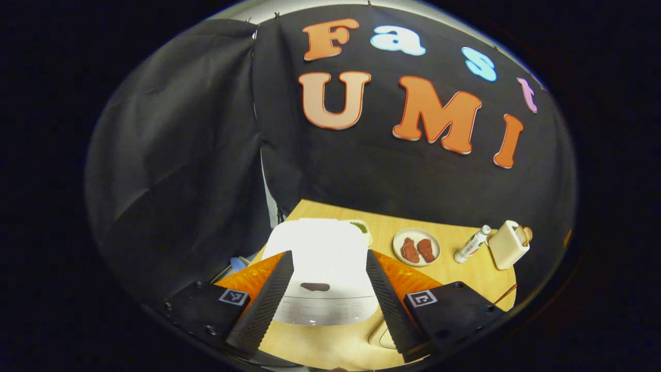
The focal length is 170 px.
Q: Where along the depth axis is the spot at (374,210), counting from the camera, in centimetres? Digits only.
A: 83.7
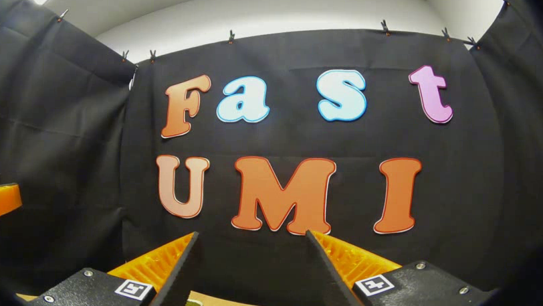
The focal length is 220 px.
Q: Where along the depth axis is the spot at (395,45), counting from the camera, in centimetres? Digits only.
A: 72.9
